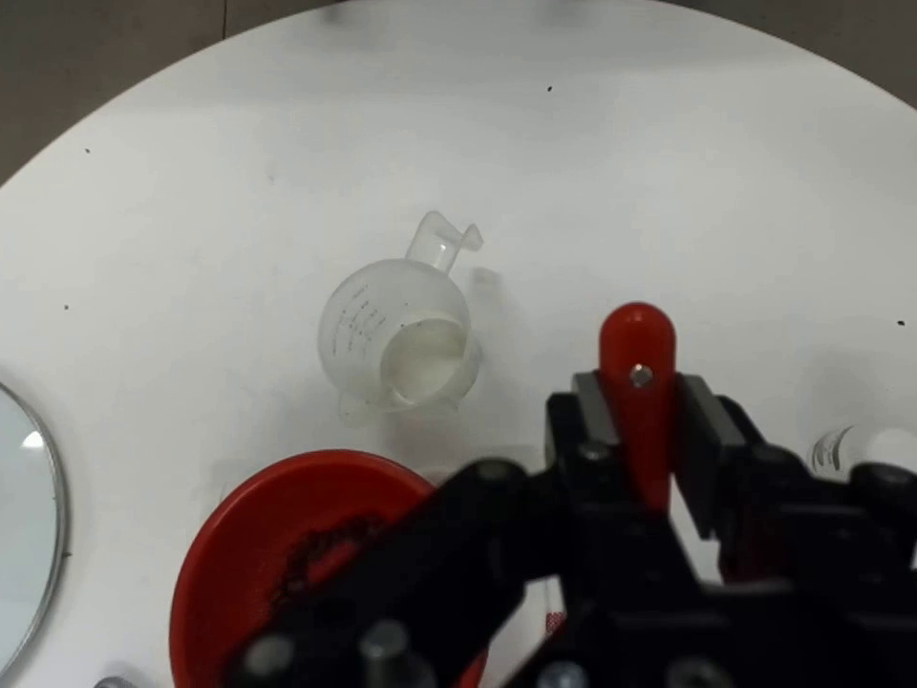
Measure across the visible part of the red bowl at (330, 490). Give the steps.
Real size ≈ 13.6 cm
Opposite edges: (169, 637), (373, 455)
Apparent size = √((373 − 169)² + (637 − 455)²) = 273 px
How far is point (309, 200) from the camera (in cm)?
48.7
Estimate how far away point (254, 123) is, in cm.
50.4
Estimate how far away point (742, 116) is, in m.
0.459
